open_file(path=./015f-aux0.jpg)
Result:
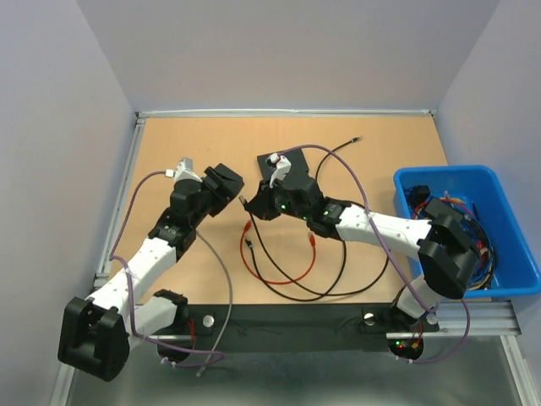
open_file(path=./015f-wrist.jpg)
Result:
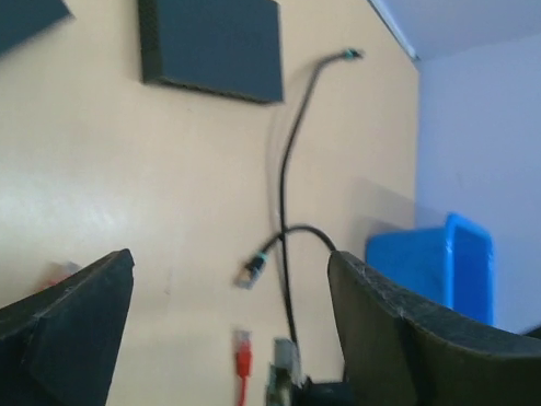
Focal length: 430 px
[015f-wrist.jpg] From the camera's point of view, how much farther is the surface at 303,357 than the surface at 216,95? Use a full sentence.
Behind the surface at 216,95, at a greater camera distance, sits the surface at 303,357, by 0.11 metres.
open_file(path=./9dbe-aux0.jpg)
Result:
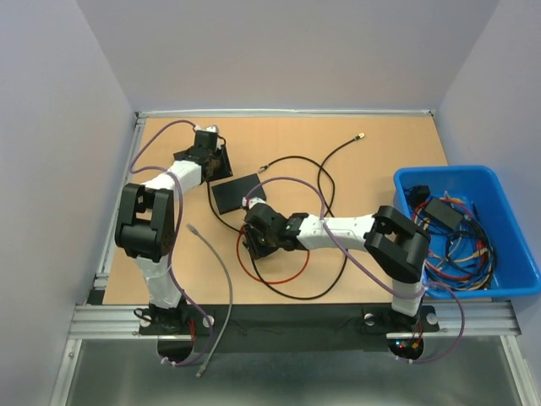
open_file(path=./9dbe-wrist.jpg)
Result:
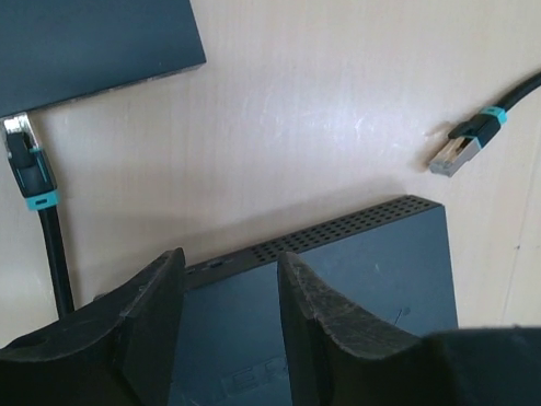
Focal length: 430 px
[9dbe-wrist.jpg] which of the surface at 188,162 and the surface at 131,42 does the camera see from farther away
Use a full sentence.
Of the surface at 188,162 and the surface at 131,42, the camera is farther from the surface at 188,162.
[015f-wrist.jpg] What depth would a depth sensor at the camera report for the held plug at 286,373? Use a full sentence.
The z-distance from the camera to the held plug at 286,373 is 0.15 metres.
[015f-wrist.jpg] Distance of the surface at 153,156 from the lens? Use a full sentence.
Relative to the camera, the surface at 153,156 sits at a depth of 0.32 metres.
